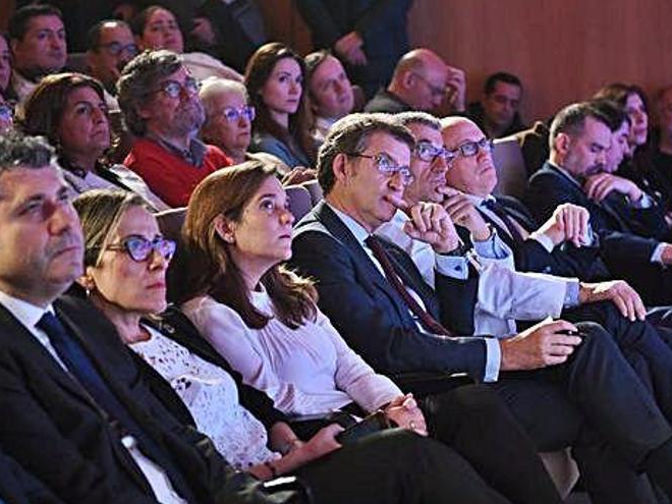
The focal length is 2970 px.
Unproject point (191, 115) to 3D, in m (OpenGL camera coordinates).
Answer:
(-0.34, 0.33, -7.11)

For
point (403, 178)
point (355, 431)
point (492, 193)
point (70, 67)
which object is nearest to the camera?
point (355, 431)

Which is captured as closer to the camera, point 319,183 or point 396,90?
point 319,183

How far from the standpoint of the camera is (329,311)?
18.5 ft

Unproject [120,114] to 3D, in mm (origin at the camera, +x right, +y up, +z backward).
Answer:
(-538, 344, -7438)

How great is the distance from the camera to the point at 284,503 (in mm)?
4105

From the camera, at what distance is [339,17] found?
1061 centimetres

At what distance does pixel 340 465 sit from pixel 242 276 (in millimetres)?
641

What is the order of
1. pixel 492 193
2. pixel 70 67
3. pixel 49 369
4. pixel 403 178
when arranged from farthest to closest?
pixel 70 67
pixel 492 193
pixel 403 178
pixel 49 369

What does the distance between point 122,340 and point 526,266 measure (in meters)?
2.50

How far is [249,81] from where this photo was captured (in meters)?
8.46

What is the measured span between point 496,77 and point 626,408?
4.85 m

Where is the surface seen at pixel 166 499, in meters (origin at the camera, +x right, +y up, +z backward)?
(-0.24, -0.35, -4.21)

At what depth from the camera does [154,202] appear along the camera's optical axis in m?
6.69

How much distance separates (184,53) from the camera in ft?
32.5

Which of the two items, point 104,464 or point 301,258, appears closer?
point 104,464

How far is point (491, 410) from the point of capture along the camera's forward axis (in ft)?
17.0

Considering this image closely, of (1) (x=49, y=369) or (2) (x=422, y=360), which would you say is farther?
(2) (x=422, y=360)

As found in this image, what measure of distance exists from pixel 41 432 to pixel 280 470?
97cm

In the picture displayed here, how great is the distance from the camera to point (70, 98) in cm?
650

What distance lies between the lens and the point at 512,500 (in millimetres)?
5072

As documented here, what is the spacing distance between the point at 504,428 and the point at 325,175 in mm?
1001

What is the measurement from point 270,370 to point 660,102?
5.40 m
